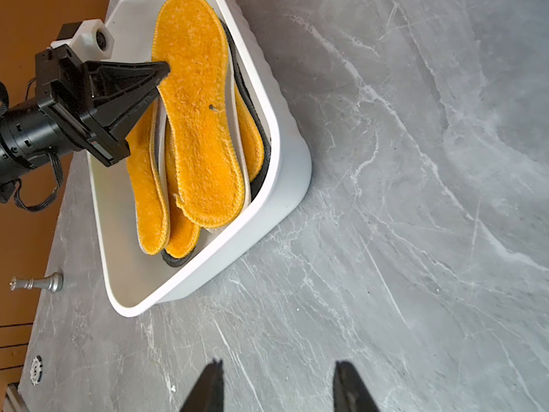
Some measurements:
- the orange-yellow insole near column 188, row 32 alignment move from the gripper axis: left 93 mm, up 40 mm
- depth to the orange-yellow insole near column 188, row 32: 371 mm
